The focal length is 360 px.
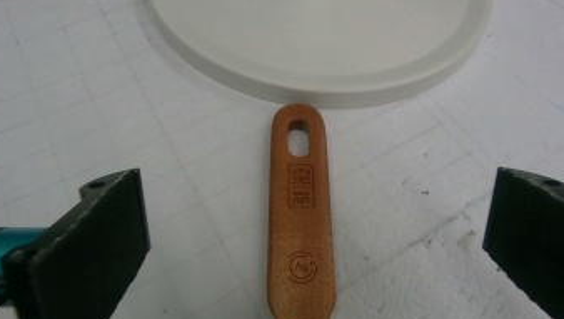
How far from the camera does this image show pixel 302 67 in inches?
6.94

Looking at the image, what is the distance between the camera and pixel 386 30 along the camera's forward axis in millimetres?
193

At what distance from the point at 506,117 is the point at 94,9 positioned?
0.233 metres

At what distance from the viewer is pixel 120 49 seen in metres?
0.195

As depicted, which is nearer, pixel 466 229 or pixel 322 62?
pixel 466 229

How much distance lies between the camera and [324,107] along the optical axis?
0.588 ft

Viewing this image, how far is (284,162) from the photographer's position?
0.510 ft

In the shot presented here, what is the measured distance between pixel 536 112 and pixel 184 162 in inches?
6.90

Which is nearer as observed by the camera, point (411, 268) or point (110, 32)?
point (411, 268)

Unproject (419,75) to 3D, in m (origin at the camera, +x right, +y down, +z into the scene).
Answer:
(0.067, -0.040, 0.177)

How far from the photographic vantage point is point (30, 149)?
0.162 m

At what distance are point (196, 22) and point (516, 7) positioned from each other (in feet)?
0.641

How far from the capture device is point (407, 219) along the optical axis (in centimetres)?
15.1

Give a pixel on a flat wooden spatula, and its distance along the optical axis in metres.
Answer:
(302,244), 0.136 metres

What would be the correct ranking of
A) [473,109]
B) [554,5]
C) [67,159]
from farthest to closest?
[554,5] → [473,109] → [67,159]

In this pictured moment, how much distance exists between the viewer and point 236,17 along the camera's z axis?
0.194 meters

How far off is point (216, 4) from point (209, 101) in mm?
60

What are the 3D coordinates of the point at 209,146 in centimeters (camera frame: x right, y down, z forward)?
(-3.3, -0.6, 16.6)
